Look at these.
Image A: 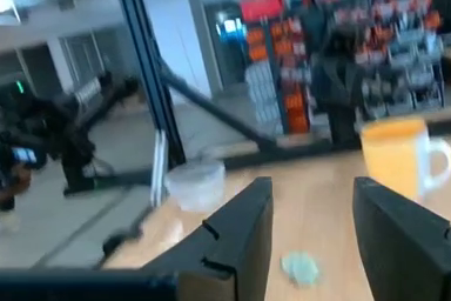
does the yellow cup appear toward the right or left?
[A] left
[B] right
B
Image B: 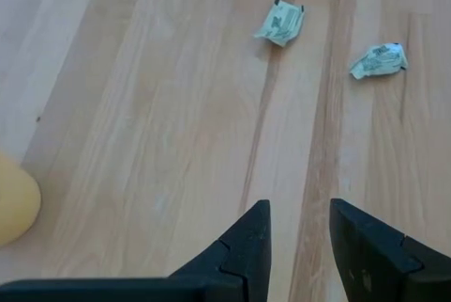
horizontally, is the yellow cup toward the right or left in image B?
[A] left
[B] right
A
